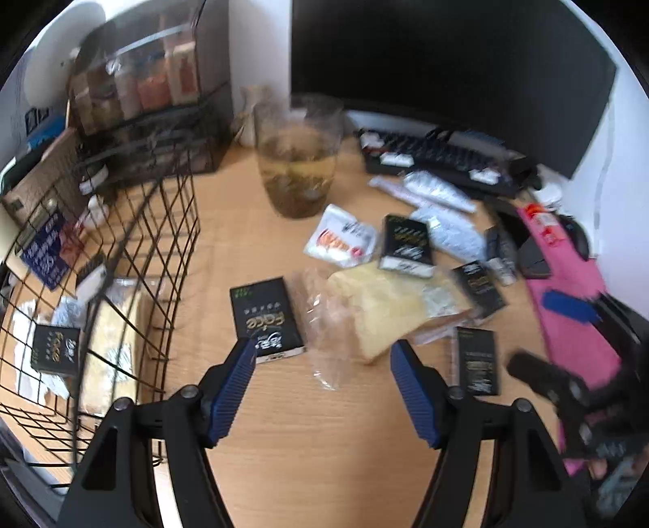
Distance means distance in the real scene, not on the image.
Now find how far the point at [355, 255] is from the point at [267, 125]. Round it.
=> 0.15 meters
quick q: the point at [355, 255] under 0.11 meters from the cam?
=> no
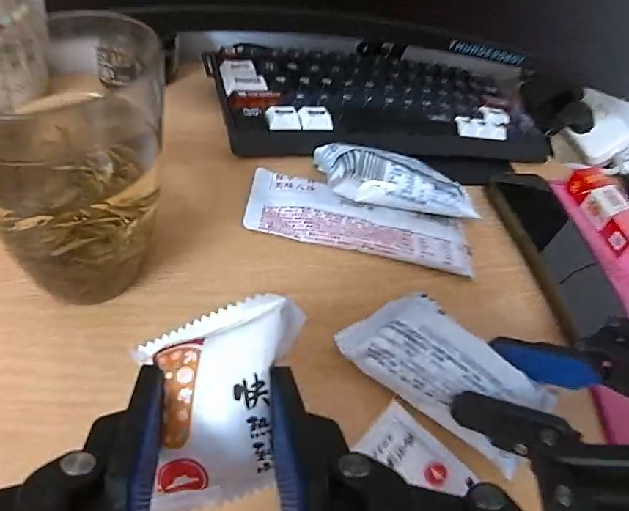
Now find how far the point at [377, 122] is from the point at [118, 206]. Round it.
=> 0.22 meters
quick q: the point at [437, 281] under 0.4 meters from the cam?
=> yes
